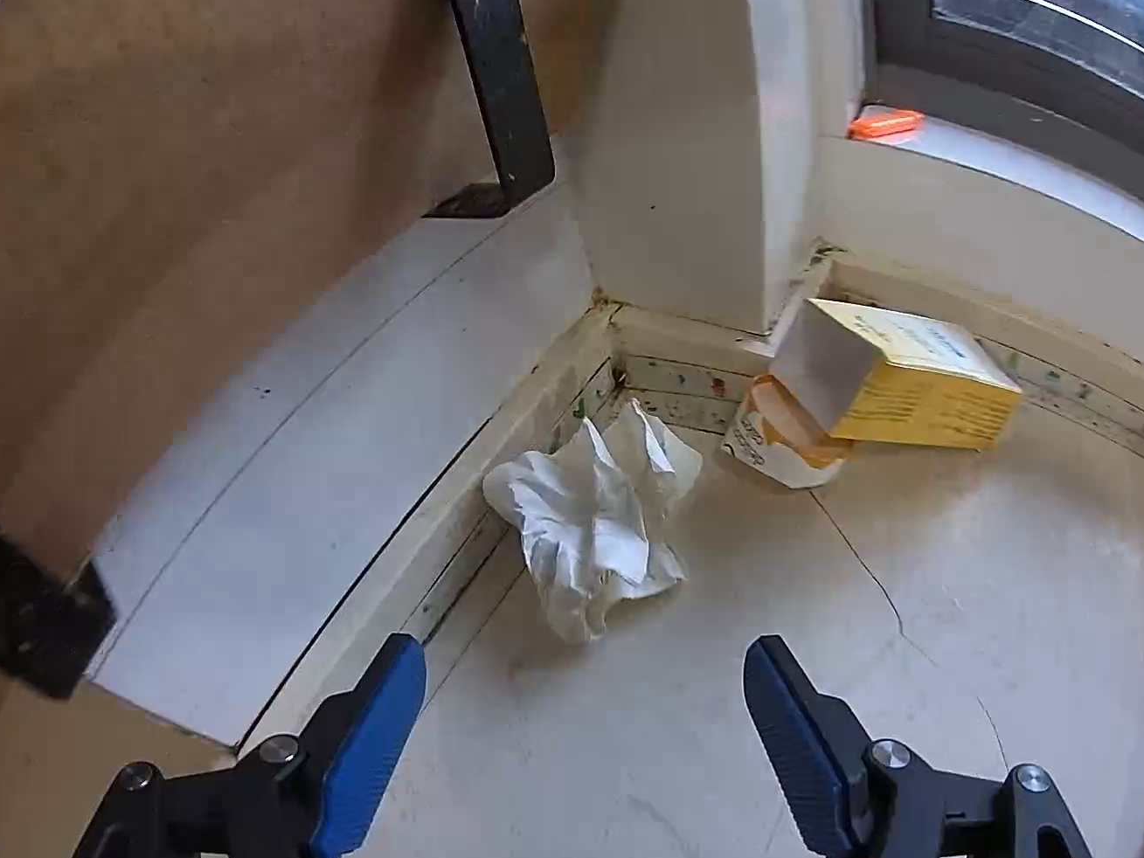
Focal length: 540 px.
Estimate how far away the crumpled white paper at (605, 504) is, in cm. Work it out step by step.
Actual size ≈ 6.9 cm
Endpoints: (570, 437), (654, 596)
Size in the image = √((654 - 570)² + (596 - 437)²) = 180 px
Depth = focal length · actual size / size in the image = 540 · 6.9 / 180 = 20.7 cm
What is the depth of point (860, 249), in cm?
25.2
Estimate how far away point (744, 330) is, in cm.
23.1
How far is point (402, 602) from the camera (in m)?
0.20
